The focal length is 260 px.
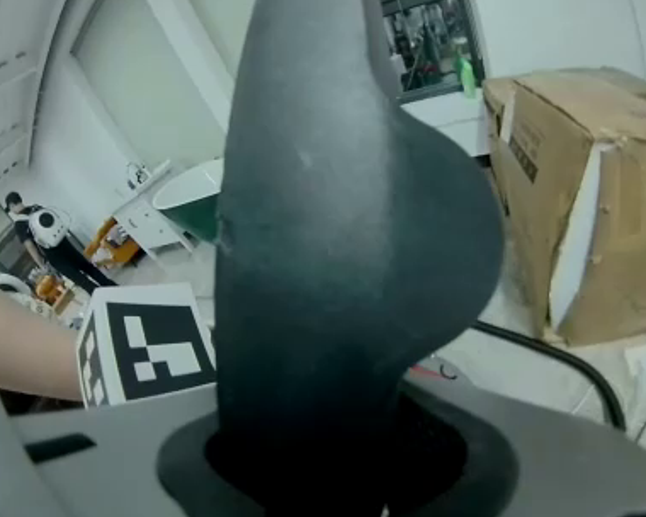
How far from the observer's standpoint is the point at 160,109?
1935mm

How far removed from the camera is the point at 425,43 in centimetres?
118.4

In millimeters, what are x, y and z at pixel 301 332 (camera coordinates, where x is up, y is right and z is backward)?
(-17, -5, -58)

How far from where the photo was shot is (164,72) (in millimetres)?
1647

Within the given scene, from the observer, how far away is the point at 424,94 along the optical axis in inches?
55.95

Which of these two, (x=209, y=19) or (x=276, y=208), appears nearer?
(x=276, y=208)

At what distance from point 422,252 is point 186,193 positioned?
2.09m

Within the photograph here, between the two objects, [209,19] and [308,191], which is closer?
[308,191]

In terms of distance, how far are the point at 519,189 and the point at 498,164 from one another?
1.718 ft

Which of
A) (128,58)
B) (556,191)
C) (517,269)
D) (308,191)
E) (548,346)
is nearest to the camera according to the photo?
(308,191)

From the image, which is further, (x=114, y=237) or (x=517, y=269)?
(x=114, y=237)

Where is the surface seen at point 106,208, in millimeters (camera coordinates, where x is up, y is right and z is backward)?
(650, -3094, -3050)

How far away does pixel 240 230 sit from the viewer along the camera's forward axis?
5.7 centimetres

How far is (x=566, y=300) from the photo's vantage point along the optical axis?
1.595 feet

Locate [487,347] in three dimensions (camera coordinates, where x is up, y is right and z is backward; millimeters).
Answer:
(-307, 539, -744)

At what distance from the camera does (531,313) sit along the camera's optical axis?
71.7cm

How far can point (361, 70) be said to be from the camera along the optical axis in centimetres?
5.1

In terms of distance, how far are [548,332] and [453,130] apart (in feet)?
3.91

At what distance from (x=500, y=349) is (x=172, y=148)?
2.92 metres

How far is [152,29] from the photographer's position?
138.5 cm

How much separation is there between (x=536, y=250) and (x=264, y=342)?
0.75 metres

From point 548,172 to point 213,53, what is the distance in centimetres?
210.8

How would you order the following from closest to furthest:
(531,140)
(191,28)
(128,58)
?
(531,140) < (191,28) < (128,58)
